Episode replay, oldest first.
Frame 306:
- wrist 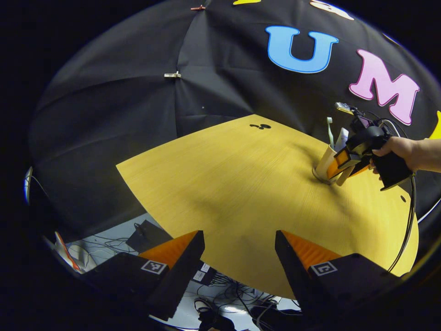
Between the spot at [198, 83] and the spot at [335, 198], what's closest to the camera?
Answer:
The spot at [335, 198]
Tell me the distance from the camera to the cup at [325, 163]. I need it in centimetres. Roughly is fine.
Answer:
About 34 cm
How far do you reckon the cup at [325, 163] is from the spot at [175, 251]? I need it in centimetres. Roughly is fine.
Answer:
About 43 cm
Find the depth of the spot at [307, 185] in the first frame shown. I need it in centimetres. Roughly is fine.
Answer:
About 34 cm
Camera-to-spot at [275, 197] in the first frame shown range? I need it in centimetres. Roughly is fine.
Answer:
About 31 cm
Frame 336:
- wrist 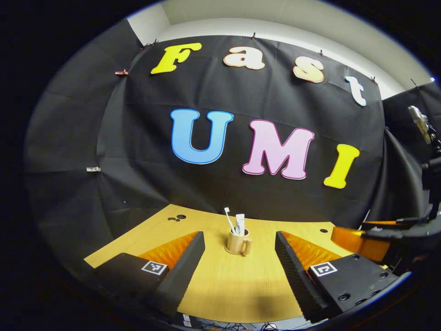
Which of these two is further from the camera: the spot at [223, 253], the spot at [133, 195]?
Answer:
The spot at [133, 195]
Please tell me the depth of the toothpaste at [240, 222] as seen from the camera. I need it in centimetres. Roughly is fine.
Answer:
About 50 cm
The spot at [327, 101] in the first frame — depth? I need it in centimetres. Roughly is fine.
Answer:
About 48 cm
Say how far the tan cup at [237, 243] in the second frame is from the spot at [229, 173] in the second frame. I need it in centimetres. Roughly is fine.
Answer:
About 41 cm
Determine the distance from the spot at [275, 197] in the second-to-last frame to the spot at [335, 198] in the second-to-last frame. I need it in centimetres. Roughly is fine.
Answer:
About 19 cm
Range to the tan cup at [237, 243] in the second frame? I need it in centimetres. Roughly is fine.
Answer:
About 48 cm
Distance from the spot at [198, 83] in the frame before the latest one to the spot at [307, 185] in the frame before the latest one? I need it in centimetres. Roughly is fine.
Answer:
About 75 cm
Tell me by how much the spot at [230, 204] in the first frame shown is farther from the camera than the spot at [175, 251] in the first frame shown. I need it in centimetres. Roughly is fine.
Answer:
About 19 cm
